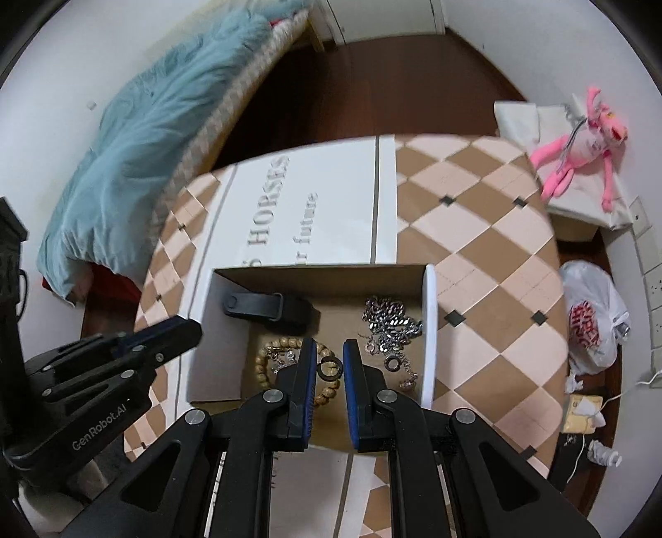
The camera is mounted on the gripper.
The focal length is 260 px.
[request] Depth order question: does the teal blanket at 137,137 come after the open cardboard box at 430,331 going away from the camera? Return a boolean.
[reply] True
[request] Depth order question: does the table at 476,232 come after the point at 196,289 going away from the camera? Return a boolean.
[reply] False
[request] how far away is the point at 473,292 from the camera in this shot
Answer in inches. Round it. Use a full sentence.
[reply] The camera sees the point at 473,292 at a depth of 8 in.
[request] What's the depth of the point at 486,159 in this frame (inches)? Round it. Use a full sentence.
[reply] Measured from the camera, the point at 486,159 is 9 in away.
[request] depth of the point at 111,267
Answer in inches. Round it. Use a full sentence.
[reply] From where the picture was taken, the point at 111,267 is about 14 in away.
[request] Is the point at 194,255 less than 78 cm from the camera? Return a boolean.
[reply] True
